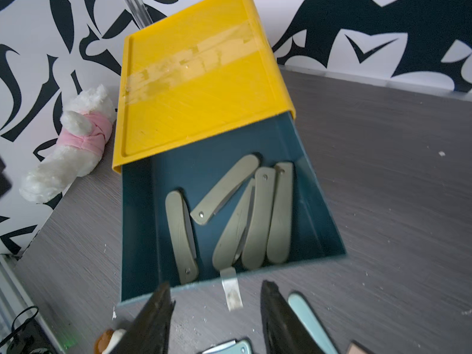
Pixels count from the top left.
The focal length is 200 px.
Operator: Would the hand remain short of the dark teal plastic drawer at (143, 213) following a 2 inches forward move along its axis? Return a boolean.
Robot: True
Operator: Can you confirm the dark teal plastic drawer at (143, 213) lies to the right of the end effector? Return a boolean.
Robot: False
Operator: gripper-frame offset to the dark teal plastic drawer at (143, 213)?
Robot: Left: 3.6 inches; down: 1.9 inches; forward: 4.9 inches
